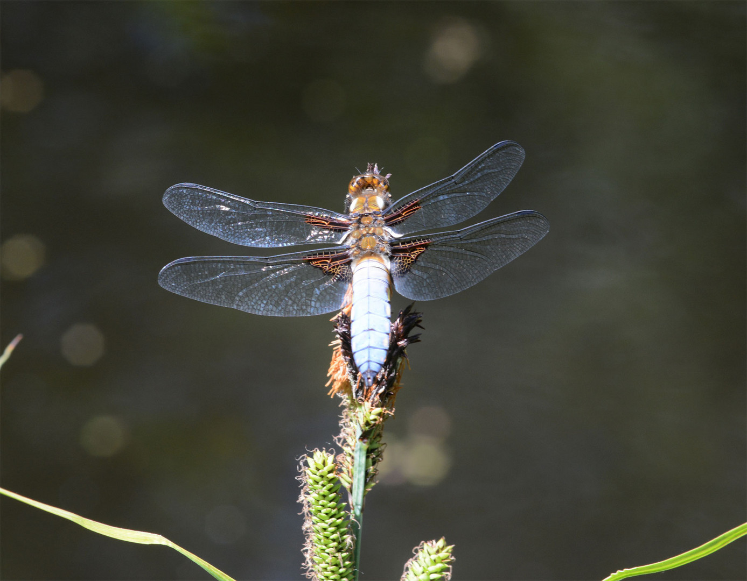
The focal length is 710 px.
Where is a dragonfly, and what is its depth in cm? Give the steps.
Pixel: (355, 251)
Opposite edges: (158, 275), (546, 224)
Apparent size = √((546 − 158)² + (275 − 224)²) = 391 px
Physical size ≈ 7.1 cm
Depth = focal length × physical size ÷ apparent size = 710 × 7.1 ÷ 391 = 12.9 cm
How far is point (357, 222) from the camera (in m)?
0.127
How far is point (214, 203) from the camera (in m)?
0.133
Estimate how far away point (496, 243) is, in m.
0.130
